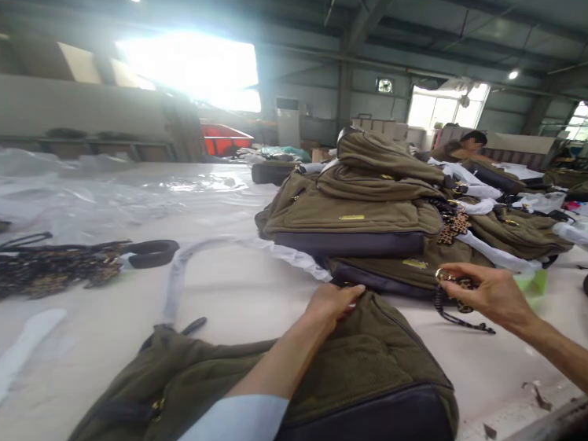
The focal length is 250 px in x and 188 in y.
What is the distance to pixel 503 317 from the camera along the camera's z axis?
222mm

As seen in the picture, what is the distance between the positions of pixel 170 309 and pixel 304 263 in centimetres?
20.0

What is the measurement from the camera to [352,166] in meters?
0.451

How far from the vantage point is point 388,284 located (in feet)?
1.262

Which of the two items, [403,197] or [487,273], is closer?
[487,273]

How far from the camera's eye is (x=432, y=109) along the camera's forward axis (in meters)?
6.540

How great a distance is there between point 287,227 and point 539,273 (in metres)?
0.518

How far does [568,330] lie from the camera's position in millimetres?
281

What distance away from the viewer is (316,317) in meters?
0.285

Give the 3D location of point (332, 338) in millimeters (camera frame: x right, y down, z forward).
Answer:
(50, 203, 316)

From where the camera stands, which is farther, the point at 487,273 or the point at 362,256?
the point at 362,256

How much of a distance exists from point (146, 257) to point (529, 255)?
754 mm

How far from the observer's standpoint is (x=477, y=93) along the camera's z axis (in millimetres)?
6363

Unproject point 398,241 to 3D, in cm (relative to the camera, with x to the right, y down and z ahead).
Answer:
(16.9, 4.6, 37.7)

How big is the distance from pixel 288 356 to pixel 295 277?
26.5cm

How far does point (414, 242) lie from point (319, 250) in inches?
6.50

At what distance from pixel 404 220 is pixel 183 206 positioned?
2.413 ft

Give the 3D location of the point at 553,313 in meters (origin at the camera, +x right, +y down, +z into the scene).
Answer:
(0.444, 0.220, 0.314)

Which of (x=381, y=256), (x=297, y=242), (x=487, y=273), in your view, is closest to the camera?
(x=487, y=273)

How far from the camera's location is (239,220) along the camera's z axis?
820 mm

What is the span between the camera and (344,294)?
0.329 meters

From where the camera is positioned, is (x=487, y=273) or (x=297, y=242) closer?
(x=487, y=273)

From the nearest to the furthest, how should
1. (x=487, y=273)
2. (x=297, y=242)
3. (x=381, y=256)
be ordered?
1. (x=487, y=273)
2. (x=381, y=256)
3. (x=297, y=242)
